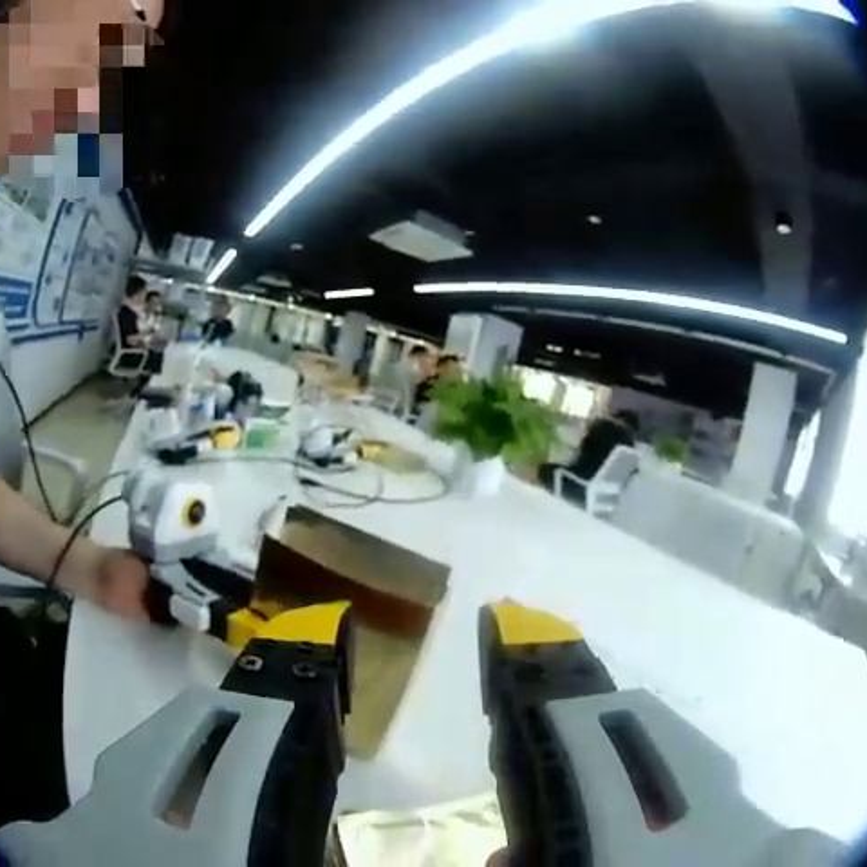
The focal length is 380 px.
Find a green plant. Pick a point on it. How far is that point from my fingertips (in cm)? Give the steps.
Where the fingertips would meet: pixel (443, 590), depth ~ 12.8 cm
Green plant: pixel (492, 416), depth ~ 90.8 cm
Forward = object depth - fingertip depth = 90.8 - 12.8 = 78.0 cm
Right of the fingertips ~ 18.2 cm
Down from the fingertips ~ -9.9 cm
Distance = sqrt(forward**2 + right**2 + down**2) = sqrt(78.0**2 + 18.2**2 + (-9.9)**2) = 80.7 cm
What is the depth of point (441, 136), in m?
2.192
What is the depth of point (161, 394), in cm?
101.6
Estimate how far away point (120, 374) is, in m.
2.713
